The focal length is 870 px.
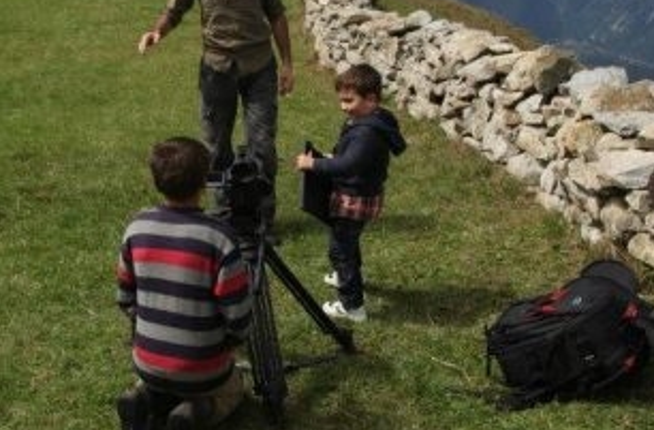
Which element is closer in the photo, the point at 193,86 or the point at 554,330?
the point at 554,330

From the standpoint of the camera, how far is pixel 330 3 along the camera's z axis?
985 inches

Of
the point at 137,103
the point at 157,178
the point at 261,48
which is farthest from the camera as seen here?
the point at 137,103

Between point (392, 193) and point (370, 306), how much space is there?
3.98 metres

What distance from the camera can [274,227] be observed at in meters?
11.6

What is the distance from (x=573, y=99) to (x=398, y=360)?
586 centimetres

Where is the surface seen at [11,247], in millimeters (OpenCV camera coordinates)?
(-4038, 416, 10903)

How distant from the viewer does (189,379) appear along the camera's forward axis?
649cm

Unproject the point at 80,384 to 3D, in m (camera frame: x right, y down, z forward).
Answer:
(-2.22, 1.50, 7.82)

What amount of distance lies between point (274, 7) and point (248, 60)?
68 centimetres

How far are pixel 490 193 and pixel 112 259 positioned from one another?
5.66 m

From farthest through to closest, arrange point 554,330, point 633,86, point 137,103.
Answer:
point 137,103
point 633,86
point 554,330

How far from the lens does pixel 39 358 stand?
325 inches

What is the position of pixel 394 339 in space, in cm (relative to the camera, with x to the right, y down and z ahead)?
(63, 118, 874)

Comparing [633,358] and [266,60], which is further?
[266,60]

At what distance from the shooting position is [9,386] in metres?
7.75

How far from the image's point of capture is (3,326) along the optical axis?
886 cm

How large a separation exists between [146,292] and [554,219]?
707cm

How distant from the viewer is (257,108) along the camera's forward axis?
32.6 feet

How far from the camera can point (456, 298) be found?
976 cm

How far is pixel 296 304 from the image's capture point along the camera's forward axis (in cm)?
953

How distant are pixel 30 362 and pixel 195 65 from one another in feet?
47.3

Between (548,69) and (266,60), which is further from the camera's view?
(548,69)
